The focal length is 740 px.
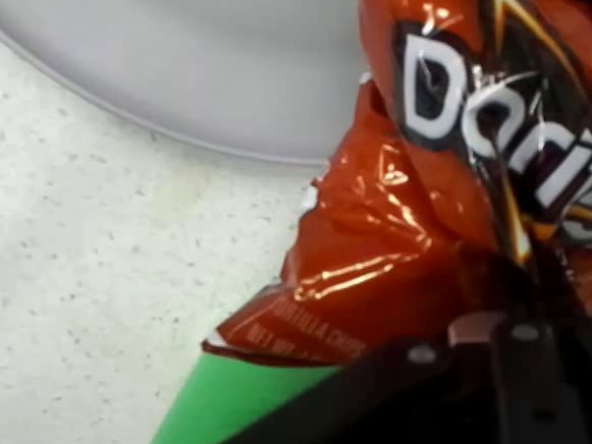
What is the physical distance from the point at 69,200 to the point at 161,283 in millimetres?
44

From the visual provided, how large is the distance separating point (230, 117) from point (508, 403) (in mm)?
162

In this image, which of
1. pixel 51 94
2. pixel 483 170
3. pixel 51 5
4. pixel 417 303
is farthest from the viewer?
pixel 51 94

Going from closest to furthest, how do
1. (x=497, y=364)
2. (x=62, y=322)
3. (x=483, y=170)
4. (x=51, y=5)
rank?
(x=497, y=364), (x=483, y=170), (x=51, y=5), (x=62, y=322)

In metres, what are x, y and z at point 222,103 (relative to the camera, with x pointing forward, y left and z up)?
(0.239, 0.023, 0.037)

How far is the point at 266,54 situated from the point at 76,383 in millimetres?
163

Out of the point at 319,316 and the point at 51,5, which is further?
the point at 51,5

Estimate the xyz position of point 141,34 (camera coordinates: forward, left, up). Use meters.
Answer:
(0.235, 0.047, 0.058)

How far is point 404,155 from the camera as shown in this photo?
157mm

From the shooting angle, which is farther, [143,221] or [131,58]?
[143,221]

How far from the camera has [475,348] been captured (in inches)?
4.79

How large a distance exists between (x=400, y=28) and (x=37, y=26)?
0.447 feet

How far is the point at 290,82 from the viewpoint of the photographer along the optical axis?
0.775 ft

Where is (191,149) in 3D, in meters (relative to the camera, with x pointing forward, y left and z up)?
(0.260, 0.035, 0.025)

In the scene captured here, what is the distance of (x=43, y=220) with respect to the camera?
0.280m

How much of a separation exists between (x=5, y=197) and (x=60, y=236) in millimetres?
23

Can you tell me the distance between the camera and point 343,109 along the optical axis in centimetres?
23.6

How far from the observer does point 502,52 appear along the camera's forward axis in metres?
0.131

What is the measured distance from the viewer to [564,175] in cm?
13.5

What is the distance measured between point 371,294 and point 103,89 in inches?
4.81

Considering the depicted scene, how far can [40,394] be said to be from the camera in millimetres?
320

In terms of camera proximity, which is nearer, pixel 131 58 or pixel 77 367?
pixel 131 58

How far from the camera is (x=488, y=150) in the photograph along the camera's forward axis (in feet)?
0.447
